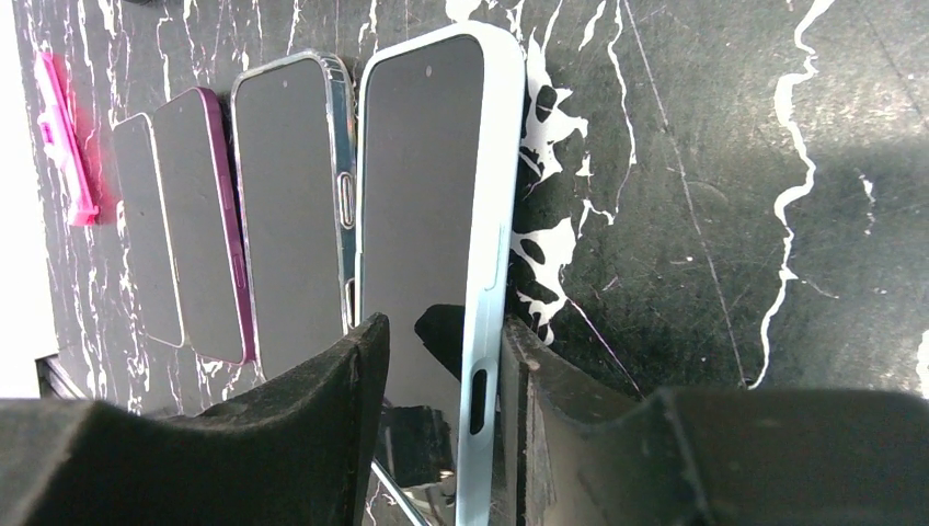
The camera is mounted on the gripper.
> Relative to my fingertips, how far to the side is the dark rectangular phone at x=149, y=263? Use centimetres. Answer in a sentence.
Laterally, the dark rectangular phone at x=149, y=263 lies away from the gripper tips by 20.1 cm left.
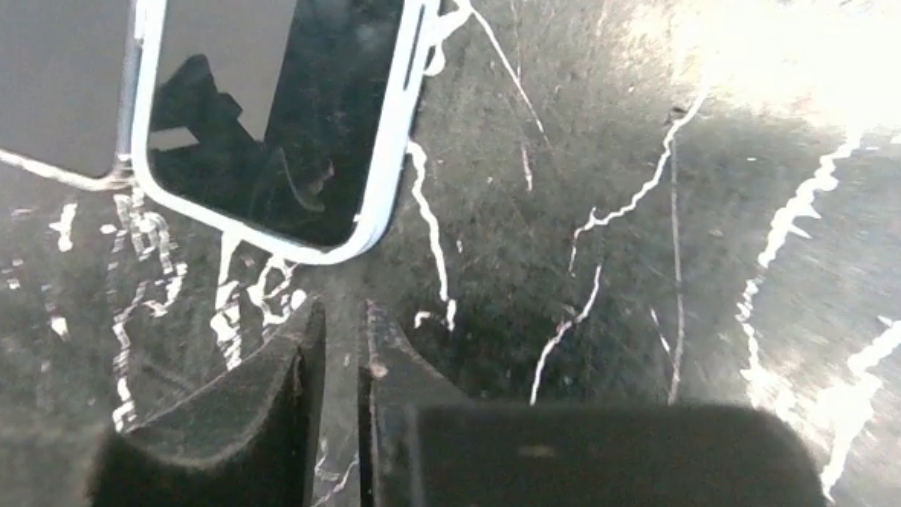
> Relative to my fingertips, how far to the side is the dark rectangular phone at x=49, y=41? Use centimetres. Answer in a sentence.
Laterally, the dark rectangular phone at x=49, y=41 lies away from the gripper tips by 8.7 cm left.
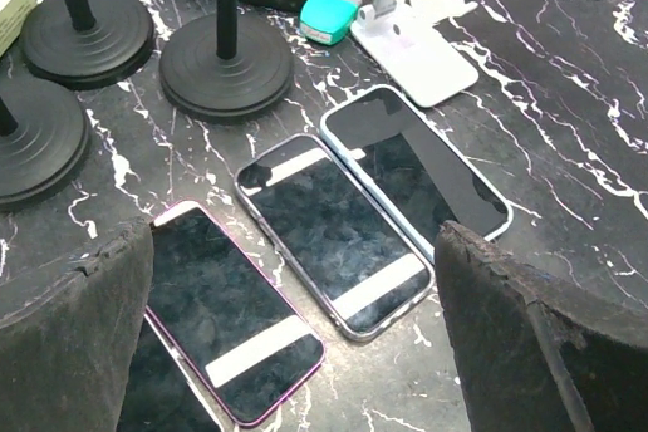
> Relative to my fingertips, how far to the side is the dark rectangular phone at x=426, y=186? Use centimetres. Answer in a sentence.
Laterally, the dark rectangular phone at x=426, y=186 lies away from the gripper tips by 9.5 cm right.
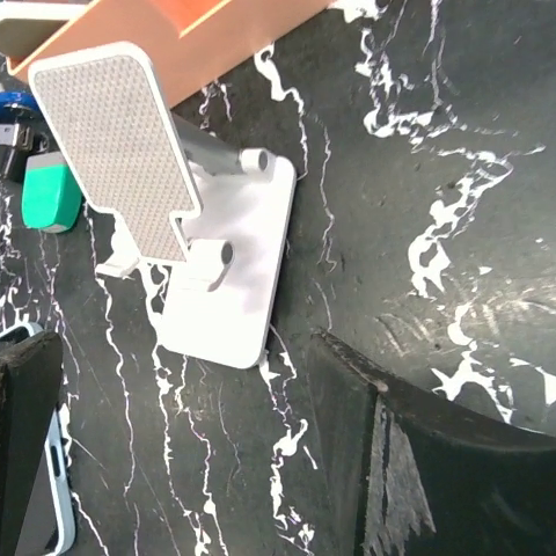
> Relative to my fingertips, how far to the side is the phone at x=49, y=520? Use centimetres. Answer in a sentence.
Laterally, the phone at x=49, y=520 lies away from the gripper tips by 9.0 cm left.
